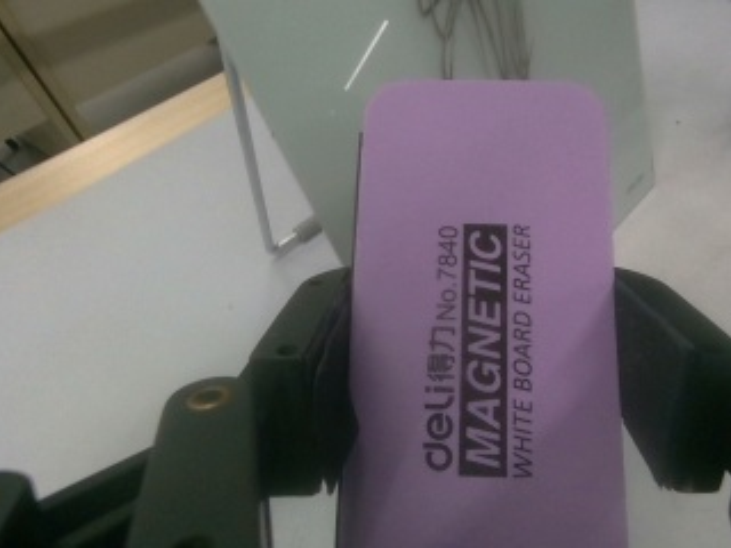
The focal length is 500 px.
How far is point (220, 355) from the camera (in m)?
0.259
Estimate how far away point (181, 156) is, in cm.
37.4
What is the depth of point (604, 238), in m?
0.084
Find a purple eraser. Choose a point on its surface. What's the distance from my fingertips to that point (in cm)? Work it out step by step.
Where the fingertips would meet: at (471, 307), depth ≈ 11.4 cm
Purple eraser: at (485, 469), depth ≈ 7.8 cm
Ahead = object depth - fingertip depth = 7.8 - 11.4 = -3.6 cm
Right of the fingertips ≈ -0.1 cm
Down from the fingertips ≈ 2.3 cm
Distance = √(ahead² + right² + down²) = √((-3.6)² + (-0.1)² + 2.3²) = 4.3 cm
